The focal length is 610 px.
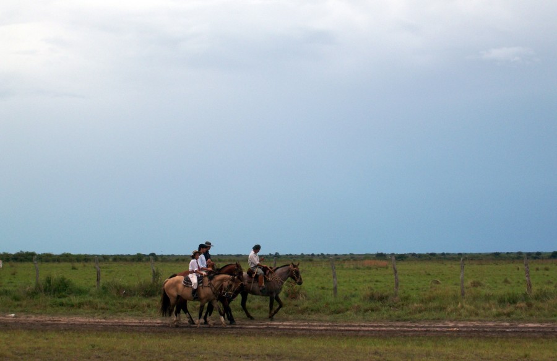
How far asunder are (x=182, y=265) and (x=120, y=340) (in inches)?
1894

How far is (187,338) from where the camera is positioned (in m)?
15.0

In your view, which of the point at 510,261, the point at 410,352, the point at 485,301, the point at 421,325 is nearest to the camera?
the point at 410,352

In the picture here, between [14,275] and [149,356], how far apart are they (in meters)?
33.4

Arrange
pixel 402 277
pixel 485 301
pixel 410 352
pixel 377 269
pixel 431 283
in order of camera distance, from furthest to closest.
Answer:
1. pixel 377 269
2. pixel 402 277
3. pixel 431 283
4. pixel 485 301
5. pixel 410 352

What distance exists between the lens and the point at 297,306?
68.9 ft

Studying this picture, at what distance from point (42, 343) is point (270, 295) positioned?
762cm

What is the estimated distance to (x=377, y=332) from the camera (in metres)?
15.9

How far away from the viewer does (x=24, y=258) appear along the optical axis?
6906 cm

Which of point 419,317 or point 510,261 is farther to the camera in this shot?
point 510,261

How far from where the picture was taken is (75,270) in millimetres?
48625

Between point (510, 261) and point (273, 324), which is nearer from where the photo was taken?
point (273, 324)

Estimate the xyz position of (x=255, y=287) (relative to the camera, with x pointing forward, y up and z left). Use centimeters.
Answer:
(1941, -340, 72)

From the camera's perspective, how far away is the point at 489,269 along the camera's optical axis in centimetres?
5431

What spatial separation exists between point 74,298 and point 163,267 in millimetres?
34017

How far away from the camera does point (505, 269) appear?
54438 millimetres

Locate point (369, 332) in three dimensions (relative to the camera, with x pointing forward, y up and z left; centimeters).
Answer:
(1609, -399, -240)

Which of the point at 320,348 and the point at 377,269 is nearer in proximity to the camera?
the point at 320,348

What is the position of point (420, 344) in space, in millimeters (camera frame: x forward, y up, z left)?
(13789, -3699, -3203)

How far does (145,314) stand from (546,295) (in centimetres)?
1345

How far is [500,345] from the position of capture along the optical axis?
44.2 feet

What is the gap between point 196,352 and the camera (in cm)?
1284

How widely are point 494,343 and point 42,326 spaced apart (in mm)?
12200
